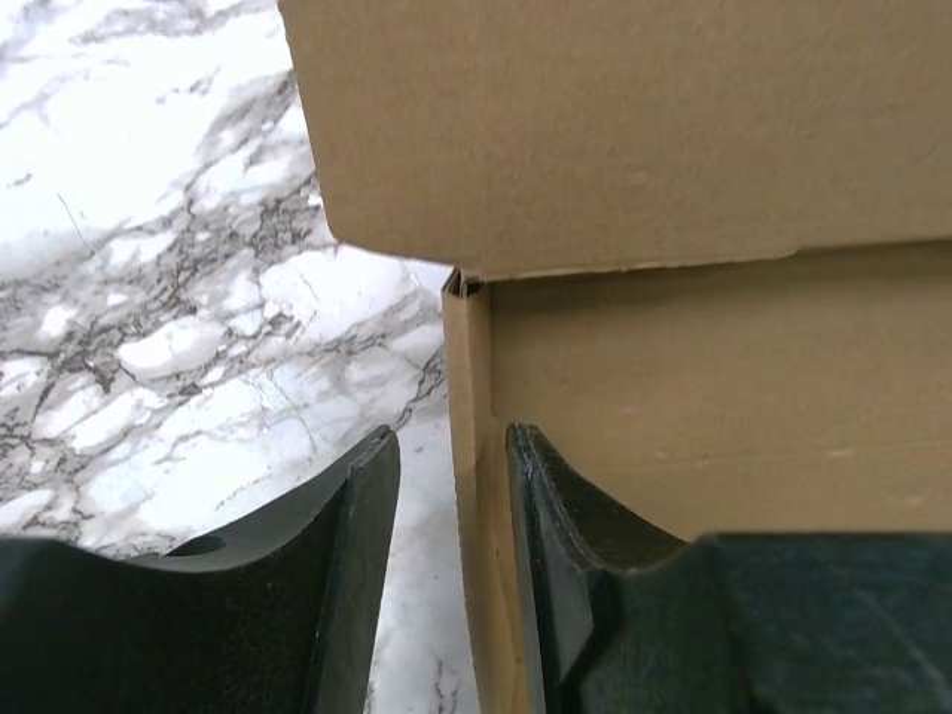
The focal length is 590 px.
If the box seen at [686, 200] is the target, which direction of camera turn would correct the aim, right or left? Right.
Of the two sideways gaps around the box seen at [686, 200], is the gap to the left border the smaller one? No.
